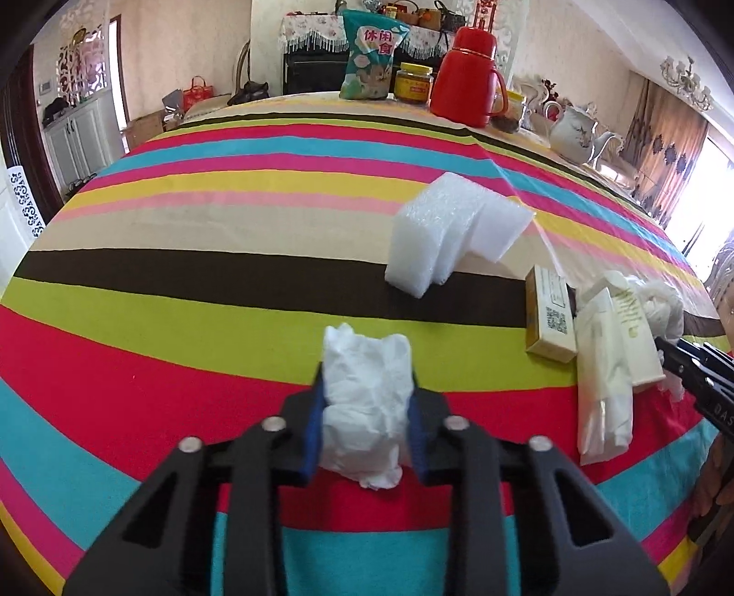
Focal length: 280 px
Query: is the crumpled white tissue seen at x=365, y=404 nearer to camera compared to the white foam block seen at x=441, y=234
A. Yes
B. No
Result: A
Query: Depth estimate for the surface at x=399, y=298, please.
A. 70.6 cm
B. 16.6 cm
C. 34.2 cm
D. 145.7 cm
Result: B
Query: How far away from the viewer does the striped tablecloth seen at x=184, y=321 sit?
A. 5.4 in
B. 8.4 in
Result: A
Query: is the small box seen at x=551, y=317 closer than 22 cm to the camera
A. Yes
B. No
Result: A
